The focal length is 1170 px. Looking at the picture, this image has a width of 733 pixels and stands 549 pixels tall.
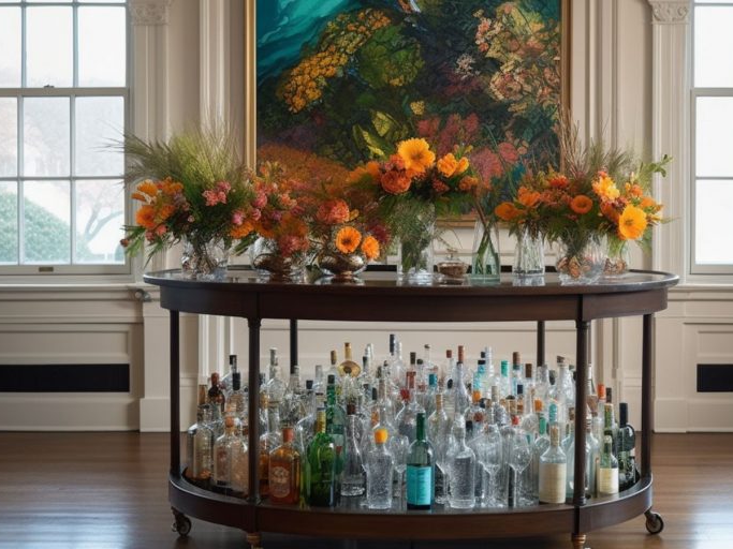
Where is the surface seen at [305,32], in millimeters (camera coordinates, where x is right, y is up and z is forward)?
(-327, 1294, 6267)

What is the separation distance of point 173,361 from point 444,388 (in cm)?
96

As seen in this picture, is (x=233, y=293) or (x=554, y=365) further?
(x=554, y=365)

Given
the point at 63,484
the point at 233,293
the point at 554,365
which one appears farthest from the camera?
the point at 554,365

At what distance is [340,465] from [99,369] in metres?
3.03

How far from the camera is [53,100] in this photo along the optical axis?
649cm

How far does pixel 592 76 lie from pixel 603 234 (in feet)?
8.58

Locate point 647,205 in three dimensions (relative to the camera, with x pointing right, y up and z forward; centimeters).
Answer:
(94, 23, 387)

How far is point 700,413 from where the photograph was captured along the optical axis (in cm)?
628

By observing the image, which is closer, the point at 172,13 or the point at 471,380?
the point at 471,380

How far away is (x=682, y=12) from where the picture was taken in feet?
20.2

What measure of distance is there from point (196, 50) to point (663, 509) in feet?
11.3

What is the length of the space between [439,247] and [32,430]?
95.2 inches

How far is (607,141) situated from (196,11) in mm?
2307

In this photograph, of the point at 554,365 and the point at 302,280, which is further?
the point at 554,365

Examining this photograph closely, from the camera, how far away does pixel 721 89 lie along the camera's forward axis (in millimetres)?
6338

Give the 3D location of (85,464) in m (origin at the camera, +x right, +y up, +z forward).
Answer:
(-1.29, -0.88, 5.42)

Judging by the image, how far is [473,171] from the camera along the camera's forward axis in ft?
13.2

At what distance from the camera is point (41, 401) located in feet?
21.1

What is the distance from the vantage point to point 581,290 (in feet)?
11.5

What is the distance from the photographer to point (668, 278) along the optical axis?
3.91 metres

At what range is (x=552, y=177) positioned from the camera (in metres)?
3.87

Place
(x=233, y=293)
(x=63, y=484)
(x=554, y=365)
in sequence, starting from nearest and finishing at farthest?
(x=233, y=293), (x=63, y=484), (x=554, y=365)
